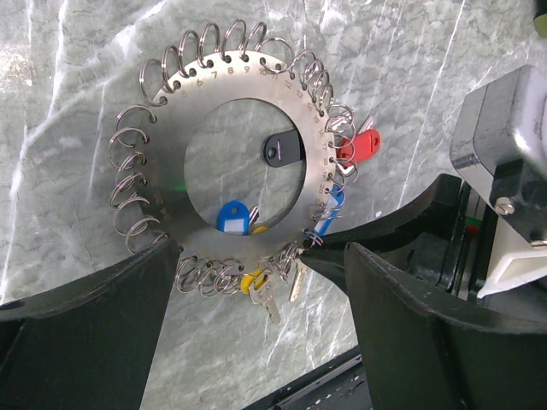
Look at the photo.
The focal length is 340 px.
If some code reports x(the silver key at (261, 295)) > x(the red key at (367, 141)) for this photo, which way across the image, right or left, does its x-axis run? Answer: left
To pass between the silver key at (261, 295) and the red key at (367, 141) without going around either, which side of the silver key at (261, 295) should the fingers skim past, left or right? Answer: right
If you swept your eyes up from the bottom edge of the picture, which of the red key at (367, 141) or the silver key at (261, 295) would you come to first? Answer: the silver key
